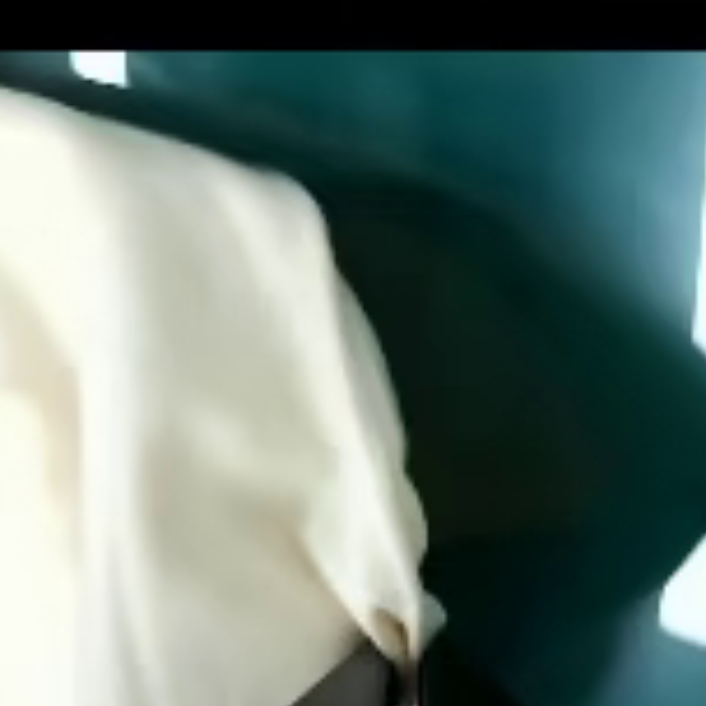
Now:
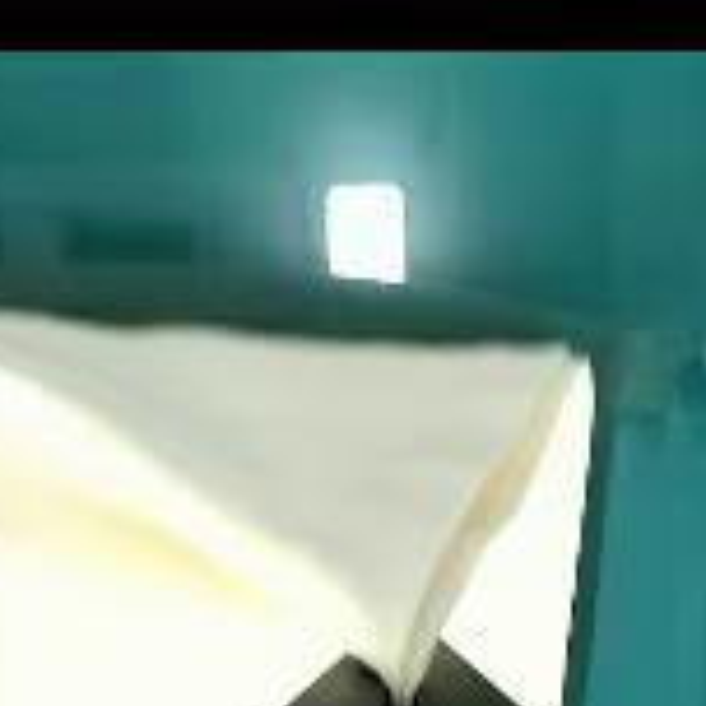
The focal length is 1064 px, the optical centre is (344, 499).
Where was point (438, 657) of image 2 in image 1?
on the gripper
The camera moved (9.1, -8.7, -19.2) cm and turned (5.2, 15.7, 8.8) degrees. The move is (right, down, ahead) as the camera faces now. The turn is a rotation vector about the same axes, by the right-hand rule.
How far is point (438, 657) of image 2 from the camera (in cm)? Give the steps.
Same point in image 1: it moves with the camera, so can't triangulate
Depth ≈ 15.4 cm
